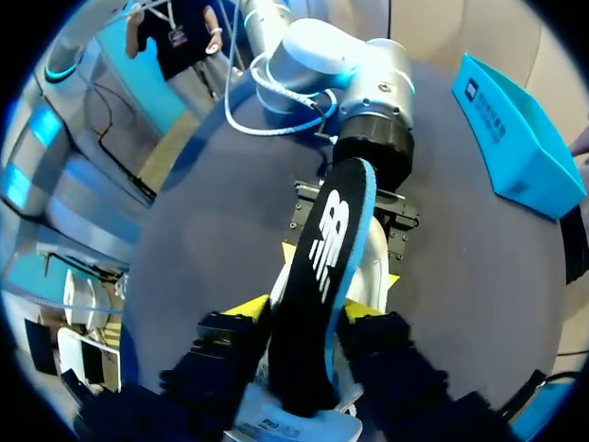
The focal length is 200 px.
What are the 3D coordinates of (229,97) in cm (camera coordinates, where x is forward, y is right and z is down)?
(43.9, -17.8, -32.8)

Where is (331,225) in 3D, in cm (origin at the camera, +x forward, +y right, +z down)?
(10.6, 2.0, 0.3)

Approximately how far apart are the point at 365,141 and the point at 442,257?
18.5cm

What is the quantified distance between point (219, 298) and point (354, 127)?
9.89 inches

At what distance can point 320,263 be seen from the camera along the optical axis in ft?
0.334

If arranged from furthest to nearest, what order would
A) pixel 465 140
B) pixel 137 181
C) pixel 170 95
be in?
pixel 170 95 > pixel 137 181 > pixel 465 140

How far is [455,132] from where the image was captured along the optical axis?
0.280 metres

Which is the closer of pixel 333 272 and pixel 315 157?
pixel 333 272

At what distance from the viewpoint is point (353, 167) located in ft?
0.352

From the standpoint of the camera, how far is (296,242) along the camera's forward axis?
187 mm

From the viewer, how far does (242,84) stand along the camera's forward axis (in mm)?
463

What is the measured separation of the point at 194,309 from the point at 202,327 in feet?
0.654

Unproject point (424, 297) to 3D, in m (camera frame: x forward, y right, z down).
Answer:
(0.190, 0.157, 0.093)

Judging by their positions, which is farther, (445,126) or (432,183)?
(445,126)

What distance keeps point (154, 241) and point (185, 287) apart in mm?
117

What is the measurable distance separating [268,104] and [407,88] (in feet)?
0.721

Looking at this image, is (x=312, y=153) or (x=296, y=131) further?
(x=296, y=131)

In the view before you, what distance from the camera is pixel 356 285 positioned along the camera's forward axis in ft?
0.443

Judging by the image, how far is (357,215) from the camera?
8.8 cm

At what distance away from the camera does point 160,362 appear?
203 millimetres

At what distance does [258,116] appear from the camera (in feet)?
1.220

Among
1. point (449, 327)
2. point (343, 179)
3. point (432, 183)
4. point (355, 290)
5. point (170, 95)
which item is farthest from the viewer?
point (170, 95)

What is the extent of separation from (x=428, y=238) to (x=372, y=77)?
0.216 meters
